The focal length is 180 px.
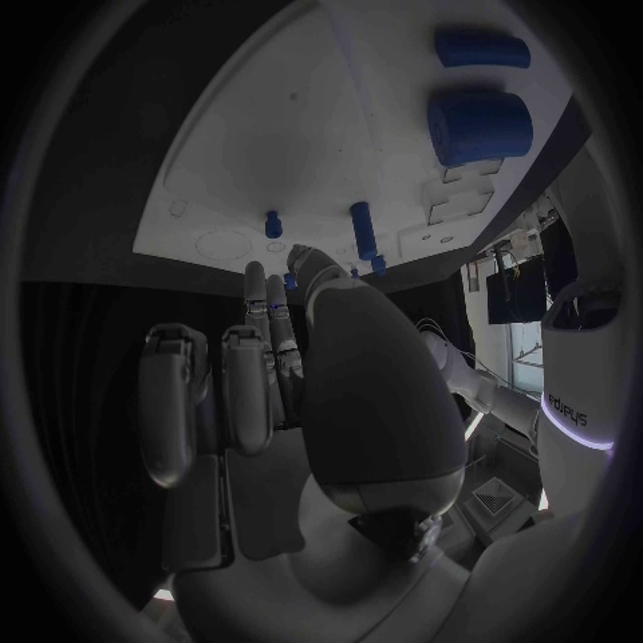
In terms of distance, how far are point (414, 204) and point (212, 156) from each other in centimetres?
18.7

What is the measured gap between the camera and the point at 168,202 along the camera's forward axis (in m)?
0.099

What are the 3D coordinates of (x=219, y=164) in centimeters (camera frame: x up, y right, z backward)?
(6.9, -5.4, -7.6)

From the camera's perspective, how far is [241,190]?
10.0cm

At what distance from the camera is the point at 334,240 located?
221mm

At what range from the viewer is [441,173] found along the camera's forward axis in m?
0.104

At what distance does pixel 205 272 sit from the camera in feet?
0.768

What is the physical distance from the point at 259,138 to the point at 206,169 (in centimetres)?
3.4

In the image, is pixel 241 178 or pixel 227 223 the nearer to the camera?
pixel 241 178

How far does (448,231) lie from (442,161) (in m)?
0.181

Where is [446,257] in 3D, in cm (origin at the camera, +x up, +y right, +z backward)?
(12.6, 32.5, -37.5)

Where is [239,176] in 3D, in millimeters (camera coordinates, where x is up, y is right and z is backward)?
(69, -47, -89)

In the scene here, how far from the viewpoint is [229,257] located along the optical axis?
0.683 feet

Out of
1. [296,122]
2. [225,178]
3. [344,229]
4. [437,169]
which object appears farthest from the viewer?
[344,229]

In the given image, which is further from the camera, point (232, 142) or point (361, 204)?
point (361, 204)

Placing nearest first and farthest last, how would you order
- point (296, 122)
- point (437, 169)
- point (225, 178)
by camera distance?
point (296, 122) < point (225, 178) < point (437, 169)

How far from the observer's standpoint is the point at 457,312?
1.542 meters

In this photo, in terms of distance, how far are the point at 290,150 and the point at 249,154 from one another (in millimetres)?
22

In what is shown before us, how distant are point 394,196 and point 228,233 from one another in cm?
16.7

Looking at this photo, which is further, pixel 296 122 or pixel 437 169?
pixel 437 169

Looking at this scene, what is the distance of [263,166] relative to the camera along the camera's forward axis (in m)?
0.087

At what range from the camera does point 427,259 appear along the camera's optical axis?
14.37 inches
